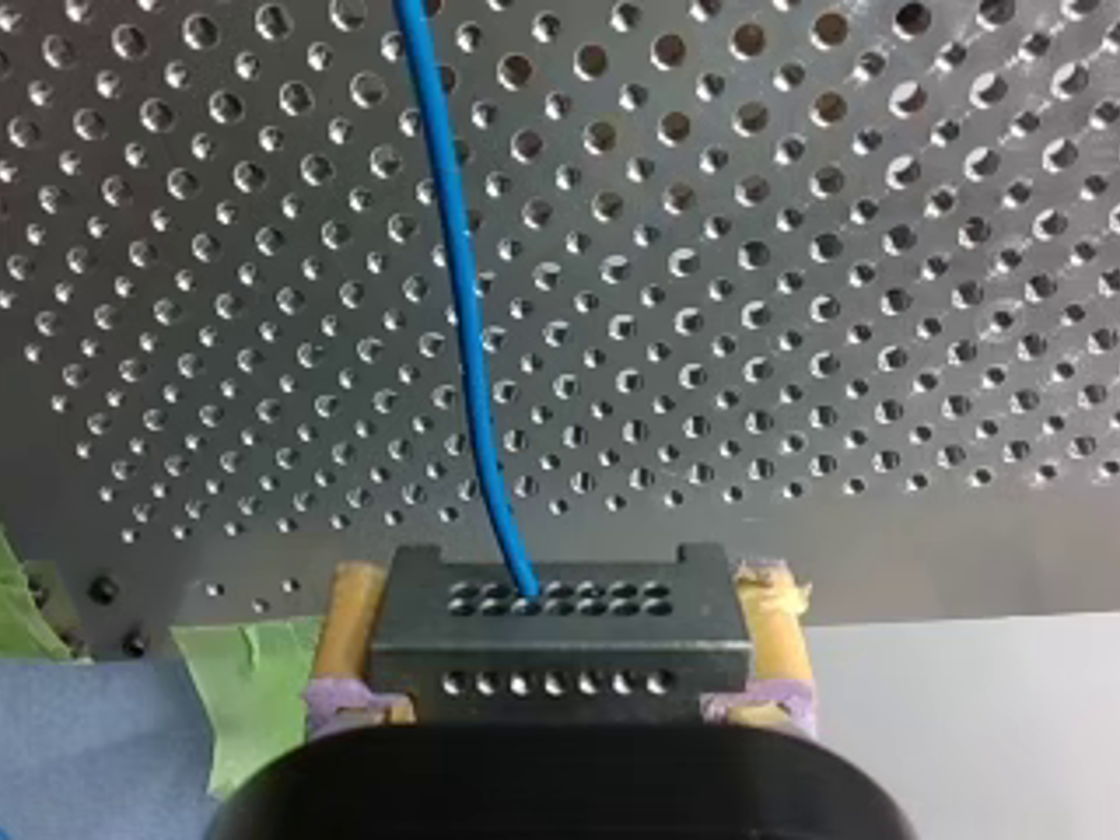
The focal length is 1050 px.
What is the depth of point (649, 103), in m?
0.281
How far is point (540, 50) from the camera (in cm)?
27.5
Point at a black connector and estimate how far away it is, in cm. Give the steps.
Location: (547, 649)
Edge pixels: (372, 631), (743, 631)
Size in the image = 743 - 372 = 371 px
Physical size: about 3.8 cm
Distance = focal length * physical size / size in the image = 1050 * 3.8 / 371 = 10.8 cm
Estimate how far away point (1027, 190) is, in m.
0.290
